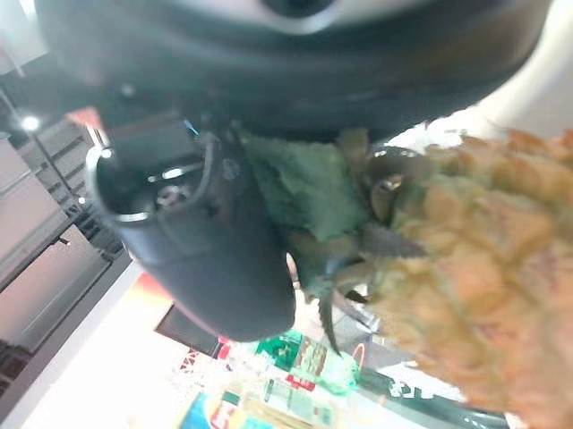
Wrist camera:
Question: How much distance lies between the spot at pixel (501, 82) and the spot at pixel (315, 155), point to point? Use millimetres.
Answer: approx 45 millimetres

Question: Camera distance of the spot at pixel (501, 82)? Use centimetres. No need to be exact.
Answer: It's roughly 6 centimetres from the lens.

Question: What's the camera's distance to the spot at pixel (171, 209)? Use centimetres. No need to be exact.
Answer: 5 centimetres.

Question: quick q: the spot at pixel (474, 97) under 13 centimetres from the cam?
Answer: Yes.

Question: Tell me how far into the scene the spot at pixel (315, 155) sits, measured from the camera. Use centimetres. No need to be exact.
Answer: Close to 6 centimetres.

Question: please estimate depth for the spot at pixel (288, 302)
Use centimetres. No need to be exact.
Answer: The depth is 8 centimetres.

